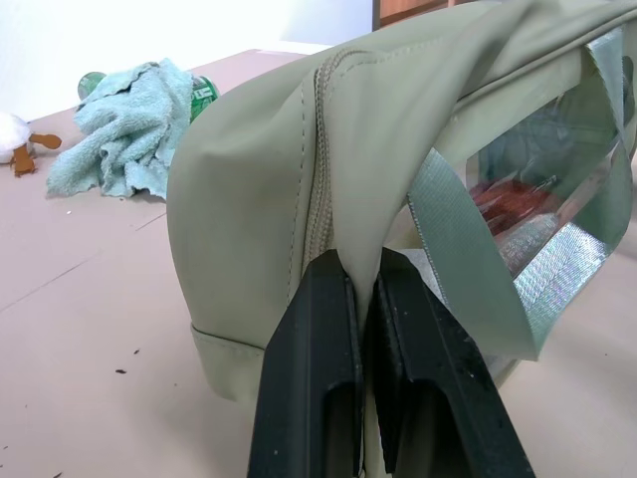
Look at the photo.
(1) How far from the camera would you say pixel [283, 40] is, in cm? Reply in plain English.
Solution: The distance between the lens and pixel [283, 40] is 92.5 centimetres.
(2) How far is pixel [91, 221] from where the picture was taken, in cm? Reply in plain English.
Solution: The distance between the lens and pixel [91, 221] is 33.8 centimetres.
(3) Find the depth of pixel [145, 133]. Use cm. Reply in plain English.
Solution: From where the picture was taken, pixel [145, 133] is about 38.7 centimetres away.
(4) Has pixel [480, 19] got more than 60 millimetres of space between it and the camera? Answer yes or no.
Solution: yes
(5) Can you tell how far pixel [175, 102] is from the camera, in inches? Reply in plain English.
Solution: The z-distance from the camera to pixel [175, 102] is 16.8 inches.
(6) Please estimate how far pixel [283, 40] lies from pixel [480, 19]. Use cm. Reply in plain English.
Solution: distance from pixel [283, 40] to pixel [480, 19] is roughly 91.8 centimetres
